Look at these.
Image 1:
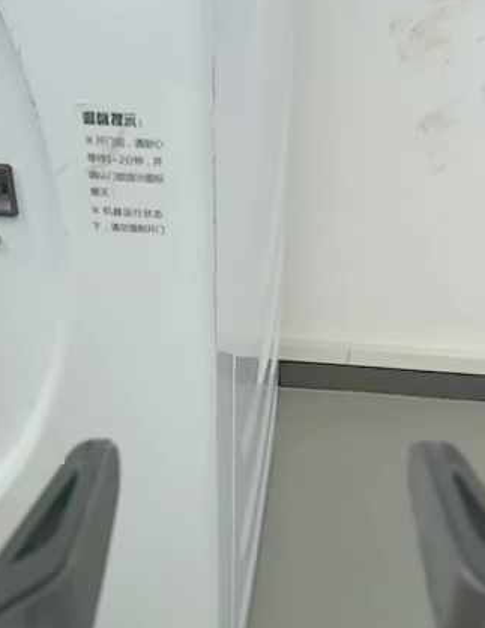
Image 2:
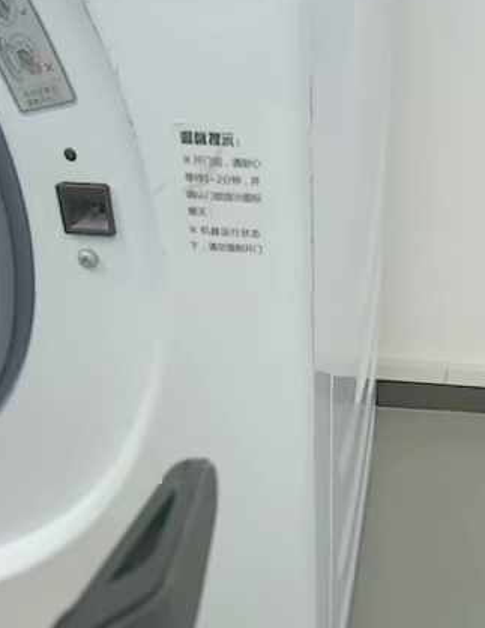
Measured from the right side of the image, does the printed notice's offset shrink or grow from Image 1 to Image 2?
shrink
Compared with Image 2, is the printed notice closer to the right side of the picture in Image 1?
no
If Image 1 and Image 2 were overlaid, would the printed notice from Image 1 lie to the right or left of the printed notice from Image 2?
left
